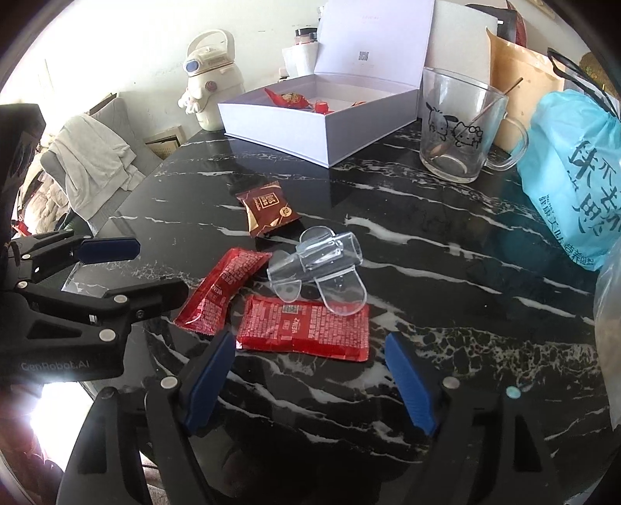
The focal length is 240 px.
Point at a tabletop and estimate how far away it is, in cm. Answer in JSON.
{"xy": [446, 249], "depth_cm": 15.8}
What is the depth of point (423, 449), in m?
0.087
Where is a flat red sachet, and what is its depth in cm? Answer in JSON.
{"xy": [303, 328], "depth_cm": 12.8}
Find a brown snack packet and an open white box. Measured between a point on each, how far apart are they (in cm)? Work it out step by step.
Brown snack packet: at (268, 208), depth ~ 18.7 cm
Open white box: at (322, 128), depth ~ 19.5 cm
Offset in the image plane ~ 9.4 cm
Depth offset = 19.5 - 18.7 = 0.8 cm
Distance = sqrt(offset in the image plane**2 + depth offset**2) = sqrt(9.4**2 + 0.8**2) = 9.4 cm
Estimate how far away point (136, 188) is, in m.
0.281
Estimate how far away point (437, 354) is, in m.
0.117
